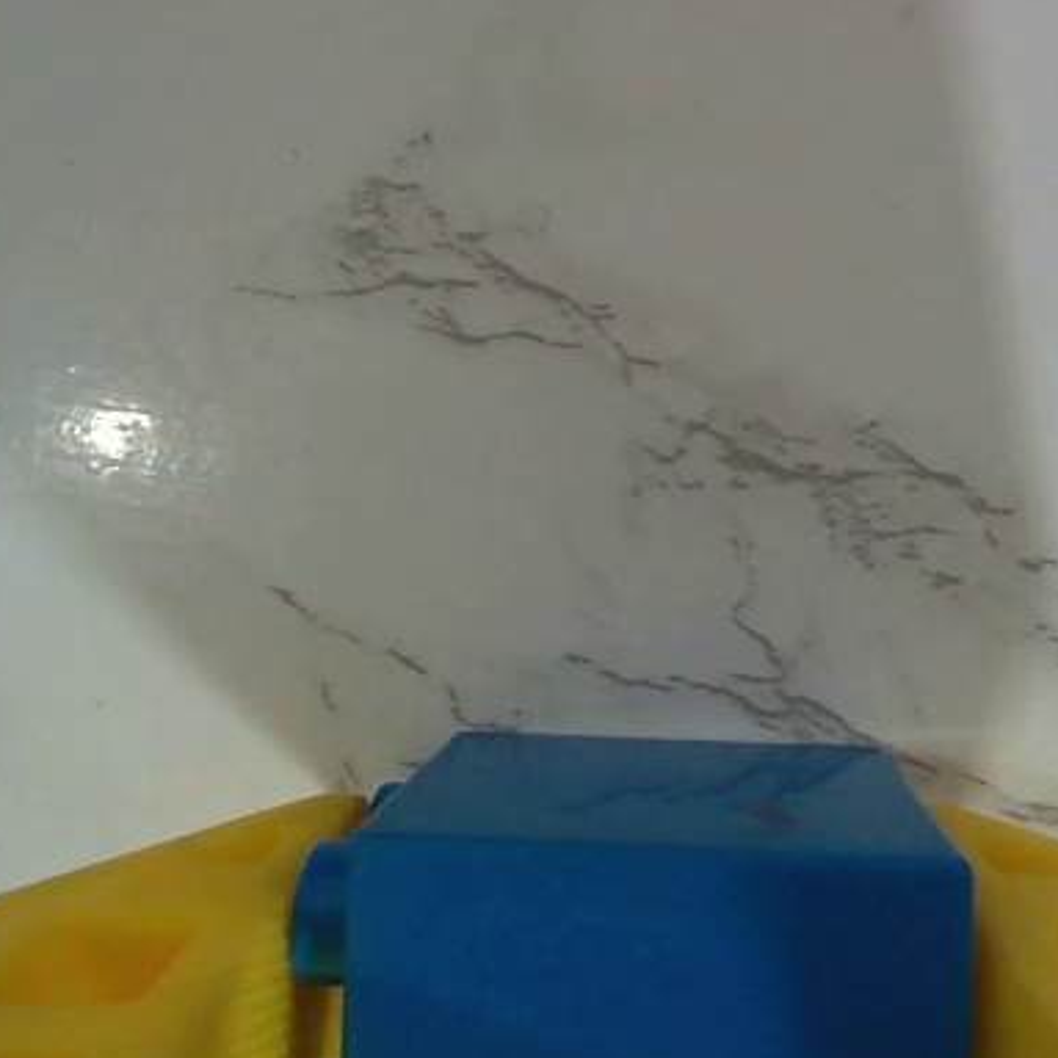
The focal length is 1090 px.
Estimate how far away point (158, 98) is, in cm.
10.4
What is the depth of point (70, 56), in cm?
10.5
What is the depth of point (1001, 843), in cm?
8.2
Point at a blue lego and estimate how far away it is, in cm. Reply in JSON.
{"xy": [656, 932], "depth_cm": 6.8}
